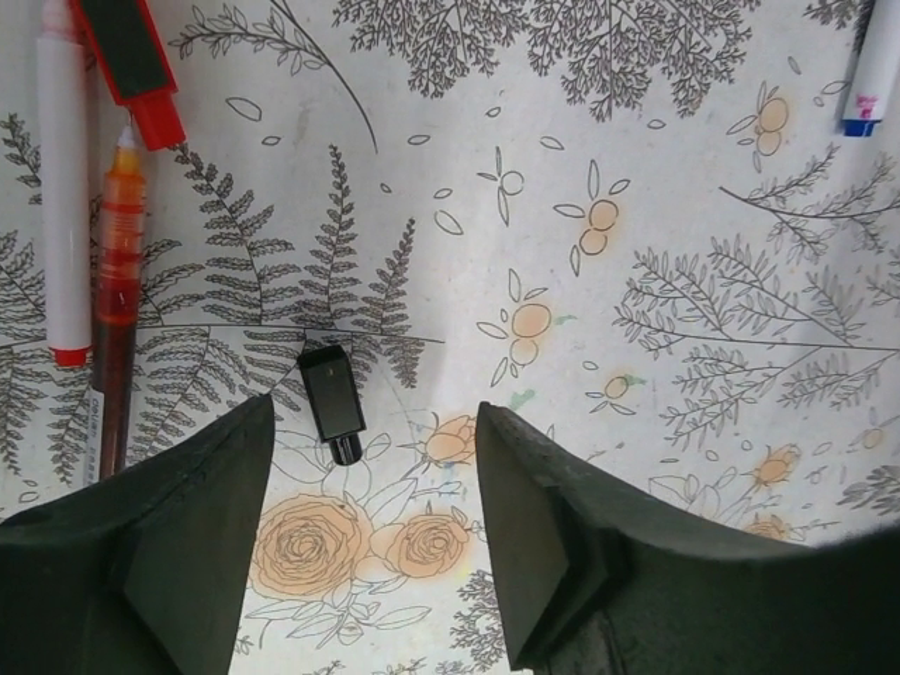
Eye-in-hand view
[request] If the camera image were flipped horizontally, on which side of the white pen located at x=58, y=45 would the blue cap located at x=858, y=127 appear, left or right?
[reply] left
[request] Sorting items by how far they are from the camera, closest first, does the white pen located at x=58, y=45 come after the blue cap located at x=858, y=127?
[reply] no
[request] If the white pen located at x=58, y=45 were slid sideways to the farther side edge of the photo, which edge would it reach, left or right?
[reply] right
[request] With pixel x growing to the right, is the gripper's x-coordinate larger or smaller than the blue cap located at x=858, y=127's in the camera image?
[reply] smaller
